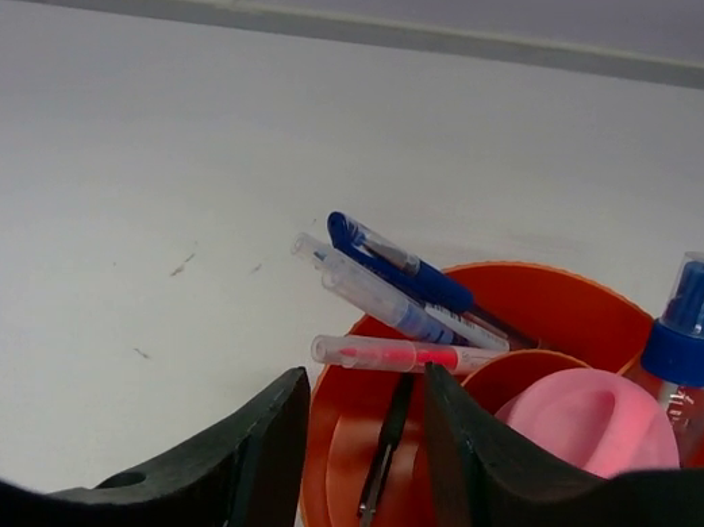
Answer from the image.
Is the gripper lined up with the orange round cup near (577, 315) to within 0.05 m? nope
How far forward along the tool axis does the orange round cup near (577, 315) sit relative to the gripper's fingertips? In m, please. roughly 0.063 m
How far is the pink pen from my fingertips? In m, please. roughly 0.022 m
